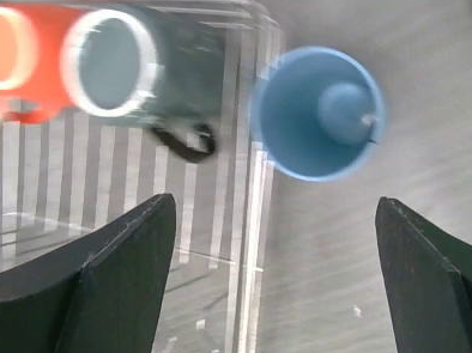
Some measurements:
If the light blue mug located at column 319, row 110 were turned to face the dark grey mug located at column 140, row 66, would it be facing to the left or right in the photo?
Left.
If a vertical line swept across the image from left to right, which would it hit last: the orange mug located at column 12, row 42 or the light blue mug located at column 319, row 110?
The light blue mug.
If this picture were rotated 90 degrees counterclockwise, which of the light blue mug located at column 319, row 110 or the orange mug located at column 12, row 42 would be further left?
The orange mug.
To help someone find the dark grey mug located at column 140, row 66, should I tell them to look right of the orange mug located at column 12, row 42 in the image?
Yes.
